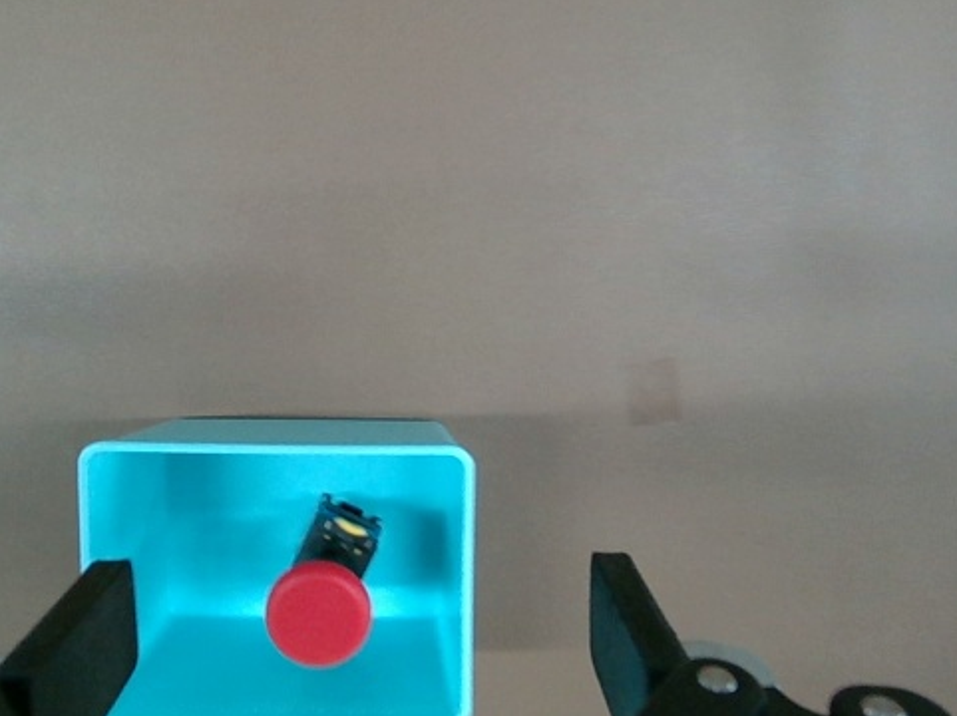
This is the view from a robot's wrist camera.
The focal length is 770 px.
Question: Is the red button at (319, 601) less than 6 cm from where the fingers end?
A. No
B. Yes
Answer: A

